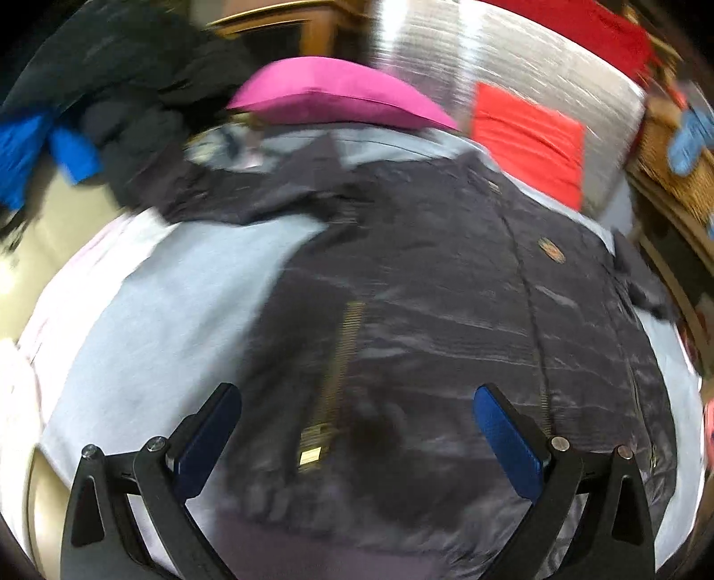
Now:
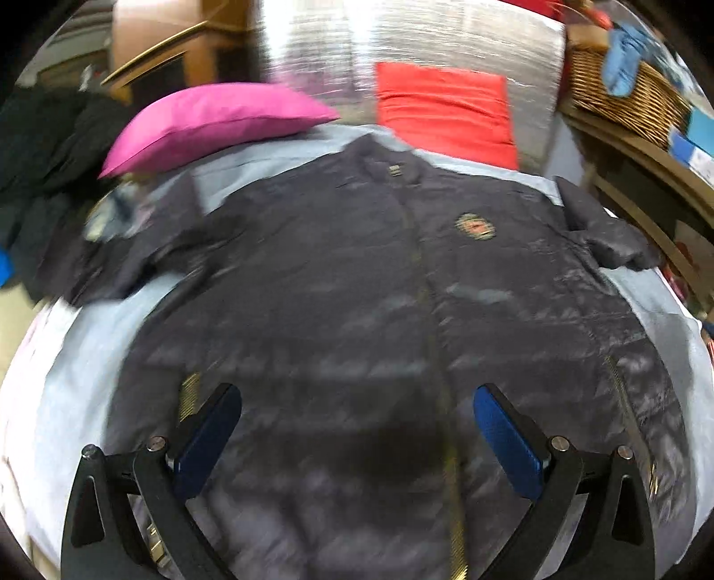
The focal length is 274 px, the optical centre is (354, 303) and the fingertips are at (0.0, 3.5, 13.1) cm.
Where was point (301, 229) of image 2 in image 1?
[428, 213]
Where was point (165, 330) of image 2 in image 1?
[326, 259]
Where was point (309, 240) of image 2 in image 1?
[435, 224]
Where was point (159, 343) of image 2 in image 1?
[322, 267]
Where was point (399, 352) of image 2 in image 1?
[509, 320]
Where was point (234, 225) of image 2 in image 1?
[374, 192]
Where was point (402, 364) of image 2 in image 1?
[512, 328]
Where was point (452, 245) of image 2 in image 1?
[537, 259]
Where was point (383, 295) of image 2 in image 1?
[495, 281]
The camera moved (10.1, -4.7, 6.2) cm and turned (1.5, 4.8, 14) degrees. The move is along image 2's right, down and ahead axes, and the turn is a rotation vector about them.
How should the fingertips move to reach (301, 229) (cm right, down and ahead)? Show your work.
Same point in image 1: (428, 213)
Lens distortion: too large to triangulate
Depth by eye ≈ 29.6 cm
Right of the camera ≈ -6.0 cm
Down from the camera ≈ -8.4 cm
From the fingertips = (right, down, depth) - fingertips = (-6.0, -8.4, 29.6) - (0.0, 3.5, 13.1) = (-6.0, -11.9, 16.5) cm
Between the fingers? no
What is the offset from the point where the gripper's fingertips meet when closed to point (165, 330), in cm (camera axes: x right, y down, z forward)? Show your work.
Same point in image 1: (326, 259)
Lens distortion: too large to triangulate
Depth by eye ≈ 18.8 cm
Right of the camera ≈ -15.7 cm
Down from the camera ≈ 2.2 cm
From the fingertips = (right, down, depth) - fingertips = (-15.7, 2.2, 18.8) - (0.0, 3.5, 13.1) = (-15.7, -1.3, 5.7) cm
Between the fingers? no
